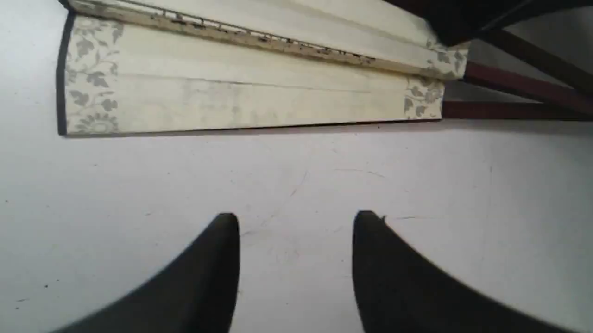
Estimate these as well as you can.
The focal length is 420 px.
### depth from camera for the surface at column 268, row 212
22.2 cm.

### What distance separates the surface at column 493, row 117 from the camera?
25.6 cm.

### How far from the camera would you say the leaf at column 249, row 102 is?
22.0 cm.

